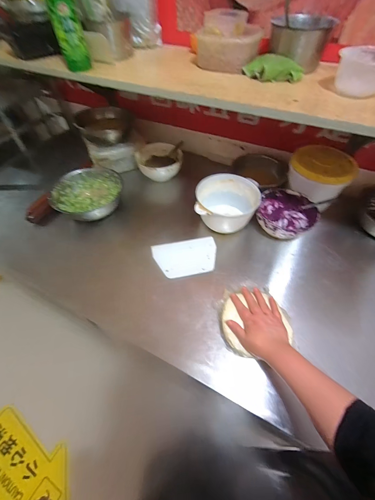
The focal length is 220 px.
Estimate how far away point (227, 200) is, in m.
0.64
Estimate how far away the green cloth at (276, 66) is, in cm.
52.6
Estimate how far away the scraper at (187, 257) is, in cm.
67.0
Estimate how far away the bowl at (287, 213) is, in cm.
70.3
